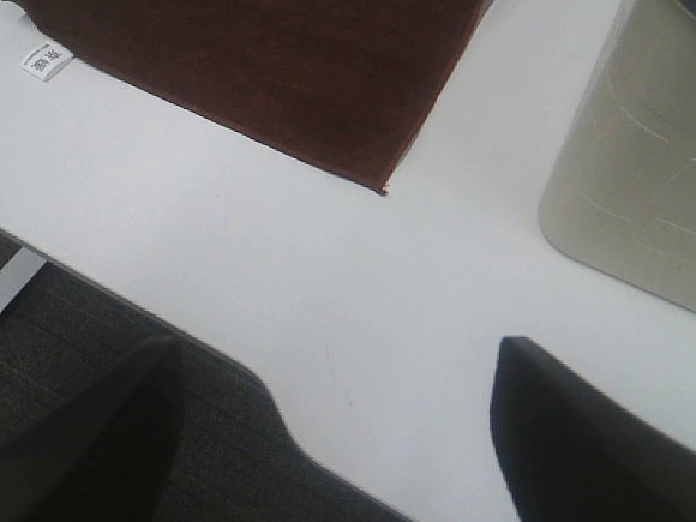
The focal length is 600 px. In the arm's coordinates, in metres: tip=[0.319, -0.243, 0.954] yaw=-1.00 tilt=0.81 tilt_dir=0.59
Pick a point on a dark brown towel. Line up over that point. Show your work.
Dark brown towel: pixel (322, 58)
Where the gripper would land: (334, 461)
Offset right in the image ~ -0.009 m
Offset up in the image ~ 0.291 m
Image right, in the arm's axes = (cos(yaw), sin(yaw)) = (cos(-1.00), sin(-1.00)) = (0.540, -0.841)
Image up, in the arm's axes = (-sin(yaw), cos(yaw)) = (0.841, 0.540)
Move = offset right * image right + offset up * image up = -0.009 * (0.540, -0.841) + 0.291 * (0.841, 0.540) = (0.240, 0.165) m
New position = tip + move = (0.319, -0.243) + (0.240, 0.165) = (0.559, -0.078) m
Length of the move = sqrt(0.240**2 + 0.165**2) = 0.291 m
Lined up to begin with (within 0.02 m)? 0.291 >= 0.02, so no
